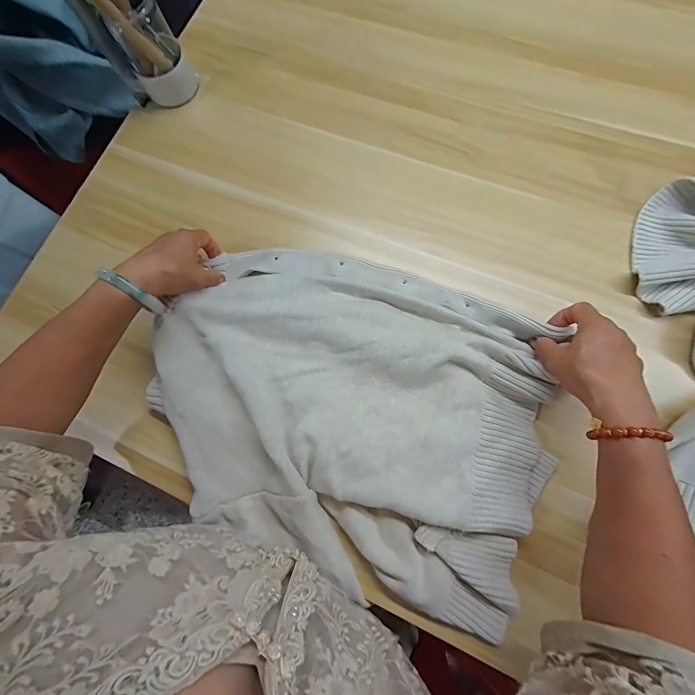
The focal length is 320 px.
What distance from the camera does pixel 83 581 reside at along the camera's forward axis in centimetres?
21.3

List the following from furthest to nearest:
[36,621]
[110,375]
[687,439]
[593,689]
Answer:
[110,375] → [687,439] → [593,689] → [36,621]

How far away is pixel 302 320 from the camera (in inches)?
14.72

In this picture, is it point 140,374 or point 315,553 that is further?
point 140,374

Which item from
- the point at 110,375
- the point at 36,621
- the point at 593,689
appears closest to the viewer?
the point at 36,621

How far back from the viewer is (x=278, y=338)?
0.373 meters

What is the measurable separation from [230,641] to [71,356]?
0.282 metres

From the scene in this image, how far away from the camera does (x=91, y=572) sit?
219 millimetres

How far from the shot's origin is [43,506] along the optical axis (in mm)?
272

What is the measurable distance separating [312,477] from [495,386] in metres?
0.234

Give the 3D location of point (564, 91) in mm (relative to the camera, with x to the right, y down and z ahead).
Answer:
(335, -395, 500)

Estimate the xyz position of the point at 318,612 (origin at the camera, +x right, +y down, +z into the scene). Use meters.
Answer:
(-0.024, 0.219, 0.263)

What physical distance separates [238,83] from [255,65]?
40 mm

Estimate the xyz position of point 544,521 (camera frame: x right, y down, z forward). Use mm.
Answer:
(222, 197, 363)

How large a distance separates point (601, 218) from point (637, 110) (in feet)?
0.661

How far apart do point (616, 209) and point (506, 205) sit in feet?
0.445

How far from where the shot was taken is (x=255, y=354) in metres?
0.368

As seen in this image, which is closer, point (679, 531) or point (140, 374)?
point (679, 531)

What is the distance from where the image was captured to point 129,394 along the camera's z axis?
0.457m

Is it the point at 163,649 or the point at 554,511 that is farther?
the point at 554,511

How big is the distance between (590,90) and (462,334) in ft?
1.524

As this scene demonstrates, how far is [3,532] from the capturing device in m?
0.226

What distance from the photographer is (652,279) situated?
384 millimetres
